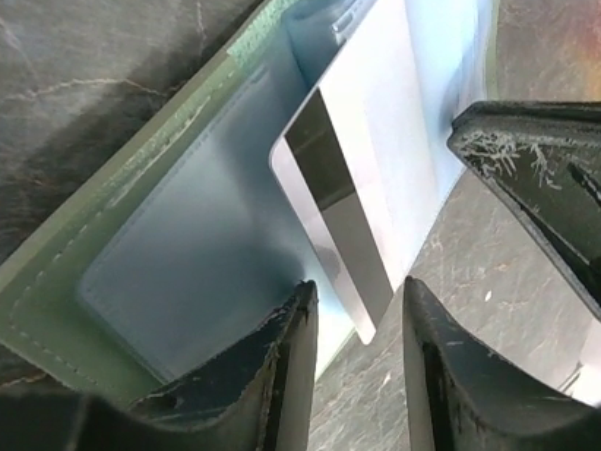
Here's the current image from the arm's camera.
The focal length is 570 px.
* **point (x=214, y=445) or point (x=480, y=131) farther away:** point (x=480, y=131)
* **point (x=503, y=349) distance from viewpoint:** 359 mm
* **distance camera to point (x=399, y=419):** 249 mm
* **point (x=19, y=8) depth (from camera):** 82 mm
